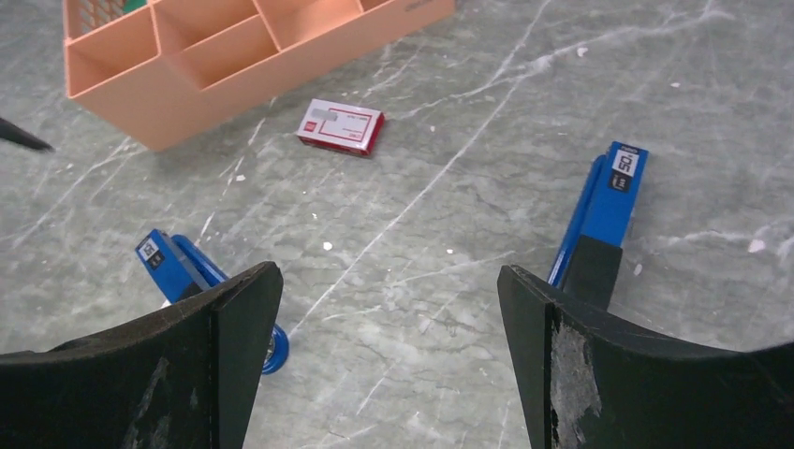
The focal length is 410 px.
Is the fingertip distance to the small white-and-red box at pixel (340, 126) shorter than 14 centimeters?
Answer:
nope
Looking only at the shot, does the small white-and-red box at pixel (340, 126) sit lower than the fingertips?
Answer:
nope
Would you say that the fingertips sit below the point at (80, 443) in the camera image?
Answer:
nope
